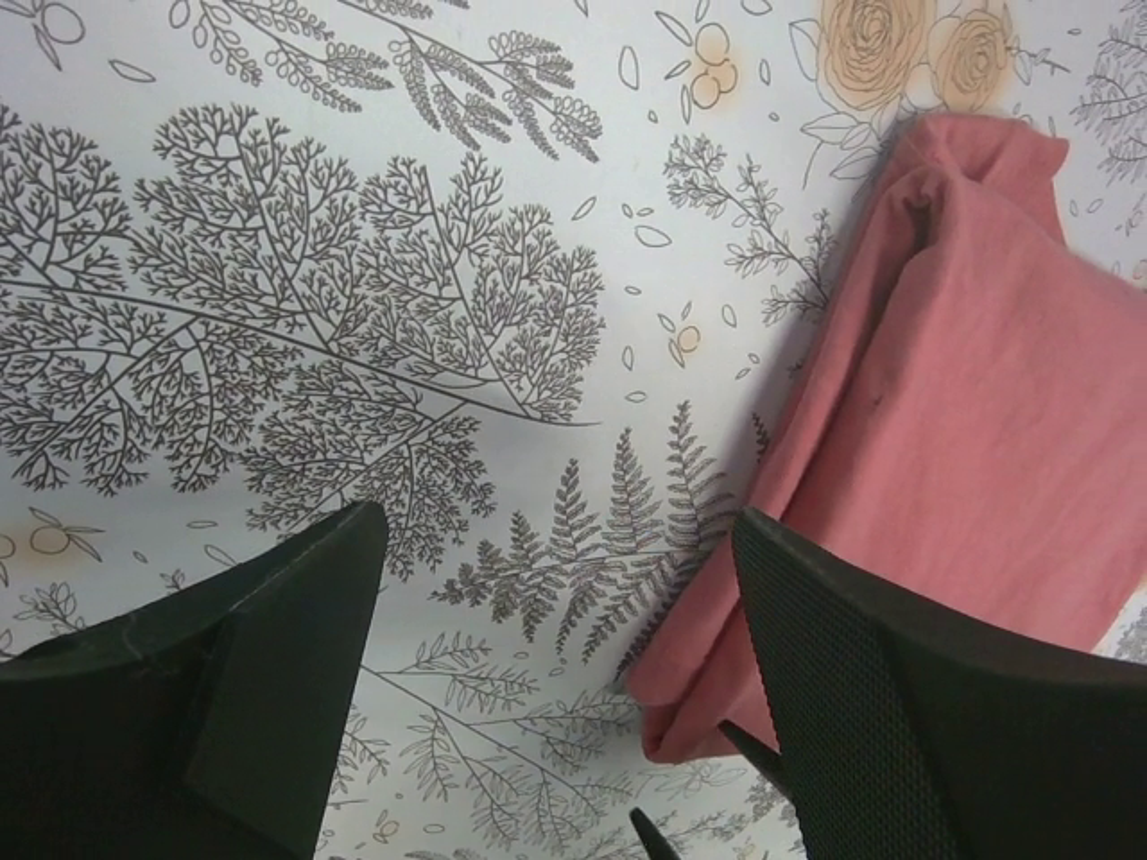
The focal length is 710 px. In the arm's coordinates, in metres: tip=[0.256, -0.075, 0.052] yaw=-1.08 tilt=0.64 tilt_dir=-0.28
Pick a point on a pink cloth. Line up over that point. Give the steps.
Pink cloth: at (957, 448)
Going straight down, the gripper lands at: (484, 450)
Gap right in the picture ~ 0.154 m
Gap up in the picture ~ -0.020 m
Picture right, in the arm's axes = (cos(yaw), sin(yaw)) = (cos(-1.08), sin(-1.08)) = (0.471, -0.882)
Picture up, in the arm's axes = (-sin(yaw), cos(yaw)) = (0.882, 0.471)
Move = gap right * picture right + gap up * picture up = 0.154 * (0.471, -0.882) + (-0.020) * (0.882, 0.471) = (0.055, -0.145) m
New position = tip + move = (0.256, -0.075) + (0.055, -0.145) = (0.311, -0.220) m
Distance to move = sqrt(0.055**2 + (-0.145)**2) = 0.155 m
Lined up before the move (within 0.02 m)? 0.155 >= 0.02, so no
